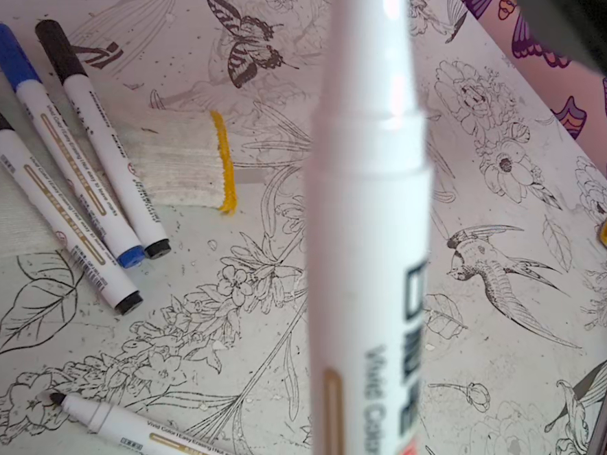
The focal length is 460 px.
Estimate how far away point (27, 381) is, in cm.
20.6
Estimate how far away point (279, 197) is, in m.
0.321
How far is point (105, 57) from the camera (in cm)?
29.7
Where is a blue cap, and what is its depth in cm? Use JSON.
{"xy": [16, 68], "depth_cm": 24.0}
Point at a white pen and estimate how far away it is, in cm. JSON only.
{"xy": [126, 185], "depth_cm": 24.7}
